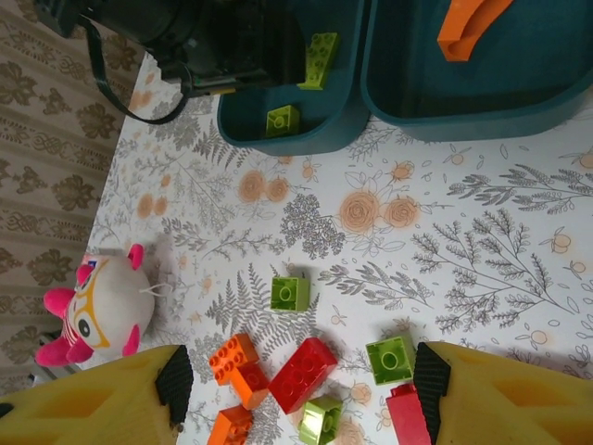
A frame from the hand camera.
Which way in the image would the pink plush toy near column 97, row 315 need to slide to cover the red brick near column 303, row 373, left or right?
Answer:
right
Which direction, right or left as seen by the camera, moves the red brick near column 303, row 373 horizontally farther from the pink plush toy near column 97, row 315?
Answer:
right
